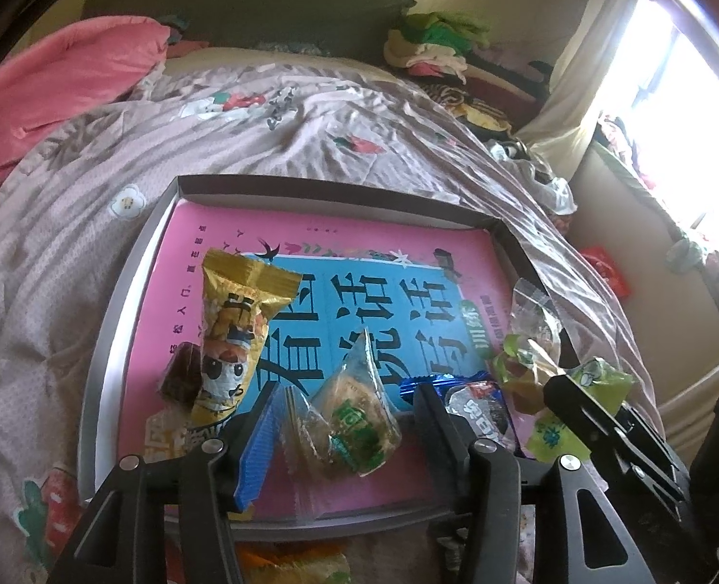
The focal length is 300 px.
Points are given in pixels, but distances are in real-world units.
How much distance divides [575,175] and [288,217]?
1788mm

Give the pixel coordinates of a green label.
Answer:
(352, 410)

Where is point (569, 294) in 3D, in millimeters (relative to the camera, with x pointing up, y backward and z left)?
(1, -273, -234)

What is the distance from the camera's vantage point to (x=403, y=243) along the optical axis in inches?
9.62

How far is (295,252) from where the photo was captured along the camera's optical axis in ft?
0.68

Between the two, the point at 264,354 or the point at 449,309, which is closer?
the point at 264,354

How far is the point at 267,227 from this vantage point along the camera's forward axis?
0.701 ft

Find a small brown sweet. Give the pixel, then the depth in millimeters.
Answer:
[181,378], 110 millimeters

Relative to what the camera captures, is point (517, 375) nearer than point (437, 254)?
Yes

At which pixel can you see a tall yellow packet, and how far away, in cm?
(235, 338), 9.9 cm

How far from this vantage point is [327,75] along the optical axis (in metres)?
0.64

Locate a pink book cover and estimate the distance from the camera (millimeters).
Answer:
(406, 251), 240 millimeters

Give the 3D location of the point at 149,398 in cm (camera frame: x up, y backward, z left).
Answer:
(-5.3, -11.7, 10.7)

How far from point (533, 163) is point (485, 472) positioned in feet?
4.89

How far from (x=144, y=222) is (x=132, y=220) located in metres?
0.01

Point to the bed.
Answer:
[69,251]

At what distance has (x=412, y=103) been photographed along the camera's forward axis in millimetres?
645

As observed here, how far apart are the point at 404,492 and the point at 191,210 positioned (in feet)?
0.77

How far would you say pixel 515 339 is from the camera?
6.84 inches

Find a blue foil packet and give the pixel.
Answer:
(479, 406)

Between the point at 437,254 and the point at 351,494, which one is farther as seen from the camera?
the point at 437,254

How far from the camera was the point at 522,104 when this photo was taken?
1243mm

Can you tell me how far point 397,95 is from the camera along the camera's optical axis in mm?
662
